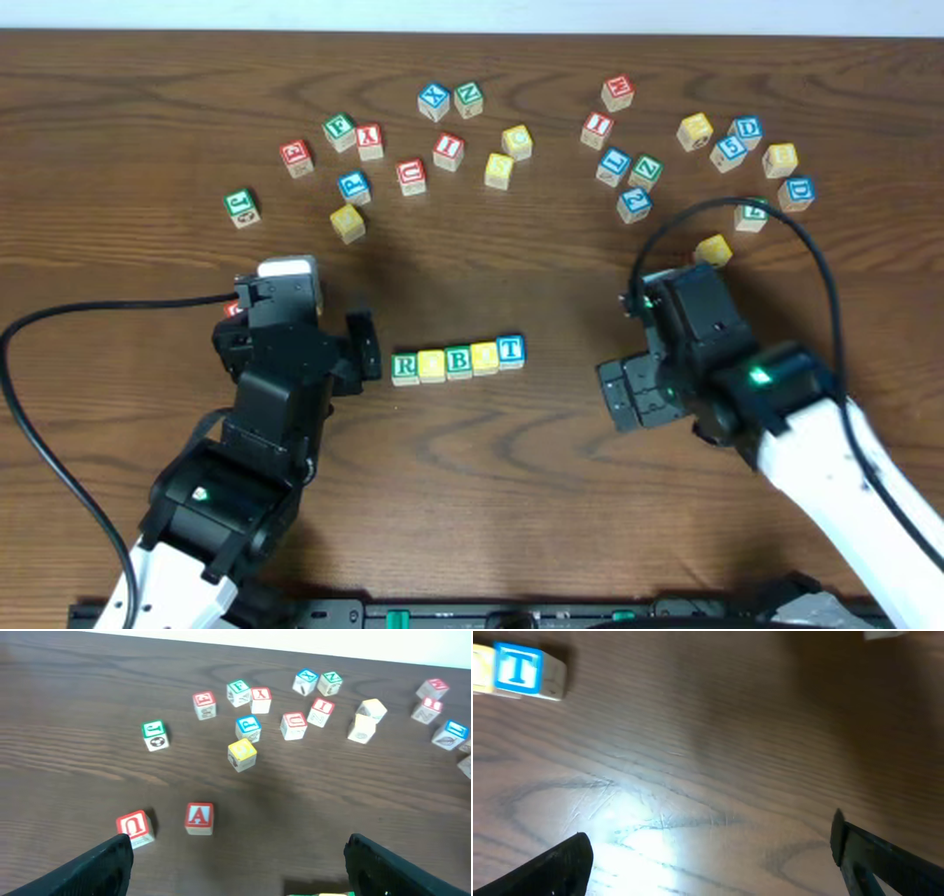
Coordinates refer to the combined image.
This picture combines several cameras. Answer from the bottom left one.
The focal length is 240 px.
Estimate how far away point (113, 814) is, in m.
0.302
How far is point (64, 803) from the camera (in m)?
0.307
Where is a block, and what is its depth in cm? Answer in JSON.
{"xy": [199, 815], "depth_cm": 27.5}
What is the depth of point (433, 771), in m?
0.360
